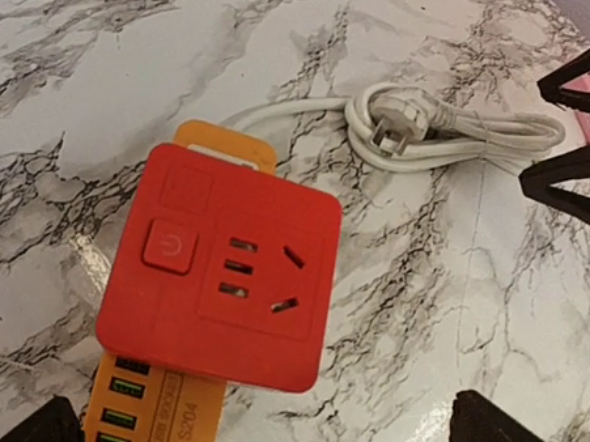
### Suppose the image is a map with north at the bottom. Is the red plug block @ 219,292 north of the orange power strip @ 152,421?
no

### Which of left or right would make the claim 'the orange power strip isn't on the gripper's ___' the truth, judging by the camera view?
right

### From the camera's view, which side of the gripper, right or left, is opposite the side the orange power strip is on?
right

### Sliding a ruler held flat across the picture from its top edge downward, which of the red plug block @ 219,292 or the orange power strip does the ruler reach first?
the red plug block

